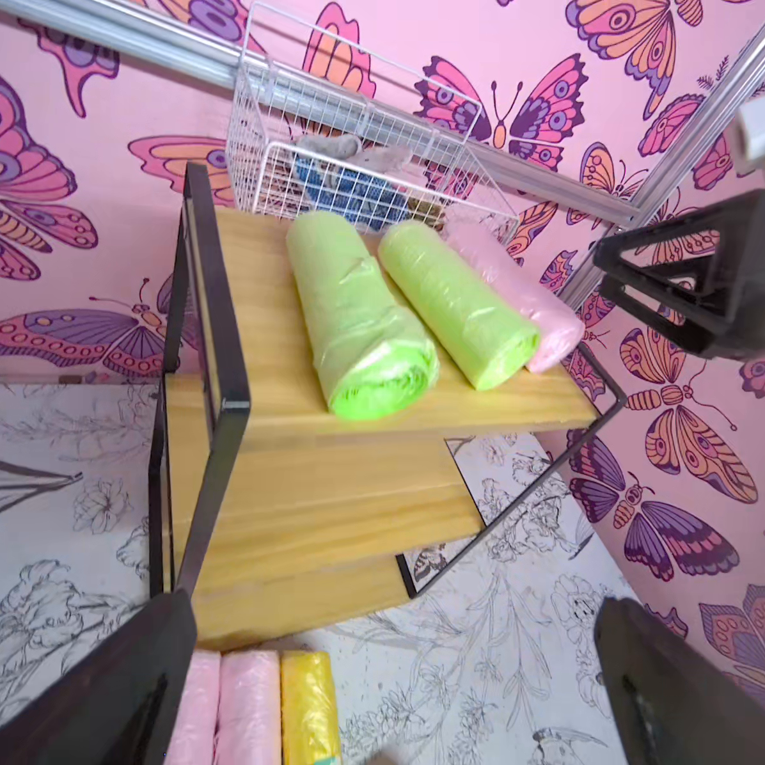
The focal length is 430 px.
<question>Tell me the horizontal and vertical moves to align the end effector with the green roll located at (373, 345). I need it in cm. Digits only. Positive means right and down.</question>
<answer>(-1.2, -0.7)</answer>
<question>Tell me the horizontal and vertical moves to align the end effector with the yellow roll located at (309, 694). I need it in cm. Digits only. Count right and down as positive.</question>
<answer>(-8.1, +33.7)</answer>
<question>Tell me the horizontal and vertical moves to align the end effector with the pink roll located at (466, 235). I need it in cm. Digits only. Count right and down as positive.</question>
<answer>(+6.0, -2.2)</answer>
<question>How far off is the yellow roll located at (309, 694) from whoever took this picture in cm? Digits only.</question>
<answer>39.7</answer>
